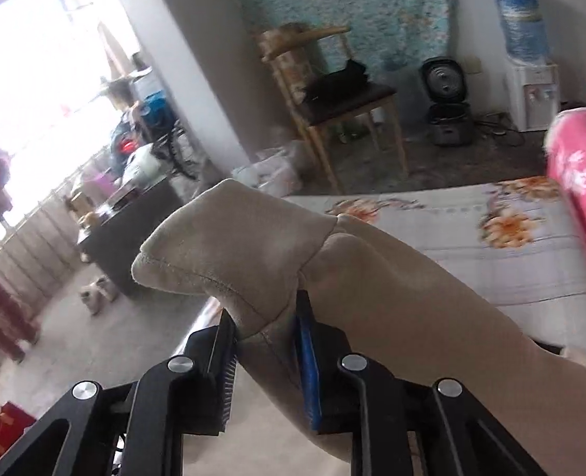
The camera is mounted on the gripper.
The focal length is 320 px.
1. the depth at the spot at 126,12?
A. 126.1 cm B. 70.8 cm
A
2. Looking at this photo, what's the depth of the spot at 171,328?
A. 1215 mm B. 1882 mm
A
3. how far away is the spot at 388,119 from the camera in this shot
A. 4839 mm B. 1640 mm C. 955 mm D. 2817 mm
B
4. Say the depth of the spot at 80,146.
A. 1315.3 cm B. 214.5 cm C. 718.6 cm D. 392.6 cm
B
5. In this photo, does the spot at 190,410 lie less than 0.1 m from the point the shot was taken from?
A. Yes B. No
A
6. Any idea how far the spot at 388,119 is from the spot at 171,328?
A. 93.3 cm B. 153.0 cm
B
